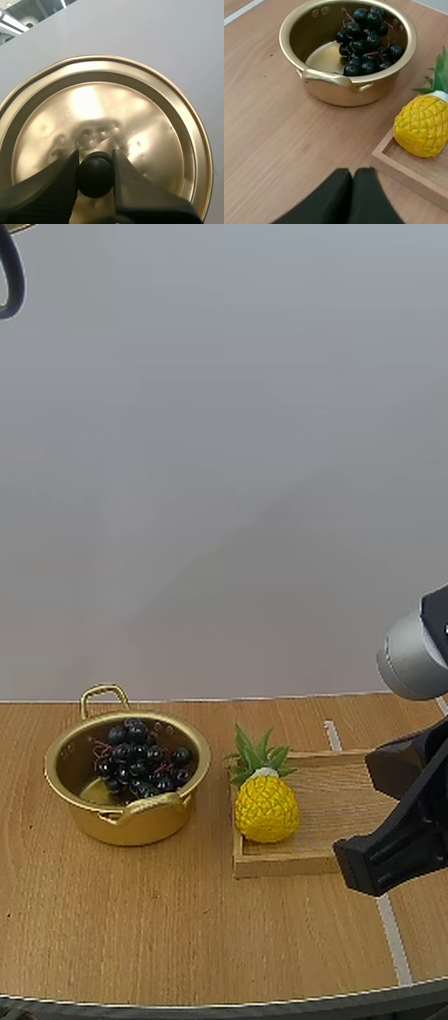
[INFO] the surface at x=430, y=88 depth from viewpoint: 16.0in
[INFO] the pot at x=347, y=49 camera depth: 18.3in
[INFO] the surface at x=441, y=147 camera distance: 14.6in
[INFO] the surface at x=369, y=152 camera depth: 16.4in
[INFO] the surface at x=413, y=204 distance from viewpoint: 14.7in
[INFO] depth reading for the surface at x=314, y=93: 17.7in
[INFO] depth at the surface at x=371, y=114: 17.7in
